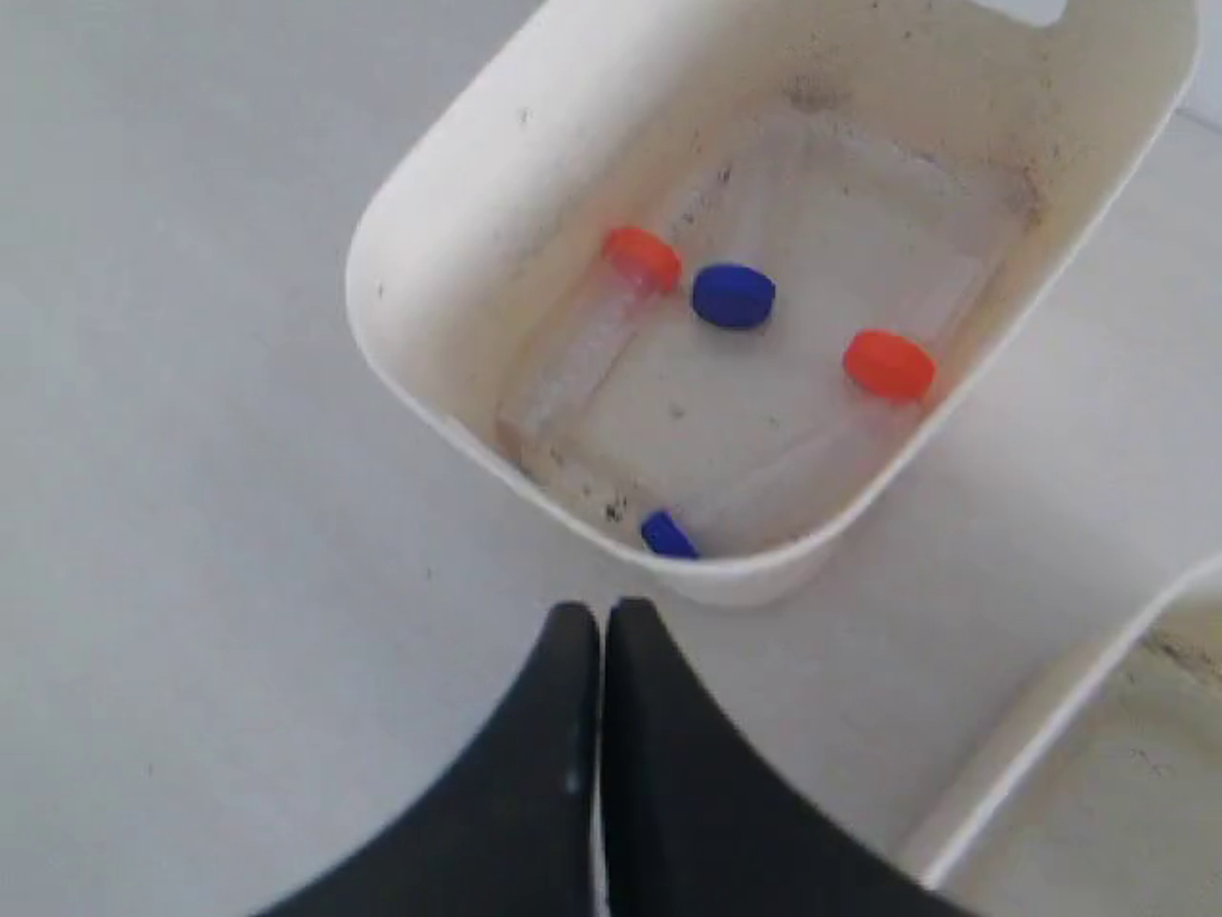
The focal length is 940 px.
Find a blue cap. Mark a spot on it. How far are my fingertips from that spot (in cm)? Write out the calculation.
Where the fingertips would meet: pixel (603, 671), depth ~ 12.0 cm
Blue cap: pixel (732, 295), depth ~ 39.0 cm
Ahead = object depth - fingertip depth = 39.0 - 12.0 = 27.0 cm
Right of the fingertips ~ 5.2 cm
Down from the fingertips ~ -8.4 cm
Total distance = sqrt(ahead**2 + right**2 + down**2) = sqrt(27.0**2 + 5.2**2 + (-8.4)**2) = 28.8 cm
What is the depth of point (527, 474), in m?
0.401
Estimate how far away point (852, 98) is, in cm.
40.3
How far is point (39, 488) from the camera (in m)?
0.446
